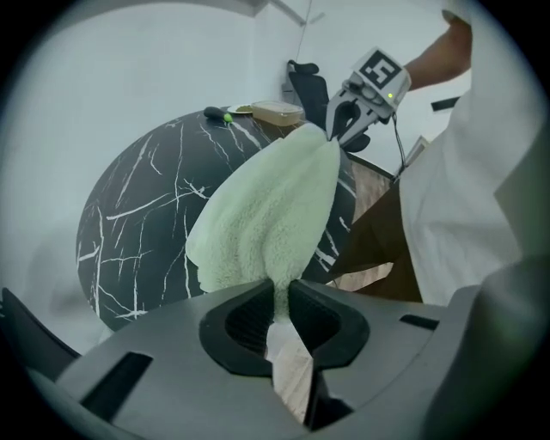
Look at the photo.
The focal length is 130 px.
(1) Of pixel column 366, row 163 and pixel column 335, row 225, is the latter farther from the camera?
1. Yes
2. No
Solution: 2
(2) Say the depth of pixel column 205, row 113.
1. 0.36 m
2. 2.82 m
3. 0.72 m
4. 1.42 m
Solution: 1
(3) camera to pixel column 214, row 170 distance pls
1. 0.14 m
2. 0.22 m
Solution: 2
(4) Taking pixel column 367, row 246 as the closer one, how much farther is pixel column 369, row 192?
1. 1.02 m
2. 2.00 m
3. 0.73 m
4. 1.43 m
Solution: 1
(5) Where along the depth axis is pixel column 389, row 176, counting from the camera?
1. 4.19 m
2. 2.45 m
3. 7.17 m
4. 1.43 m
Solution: 4
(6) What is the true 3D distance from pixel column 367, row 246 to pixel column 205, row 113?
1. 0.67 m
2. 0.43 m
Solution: 1
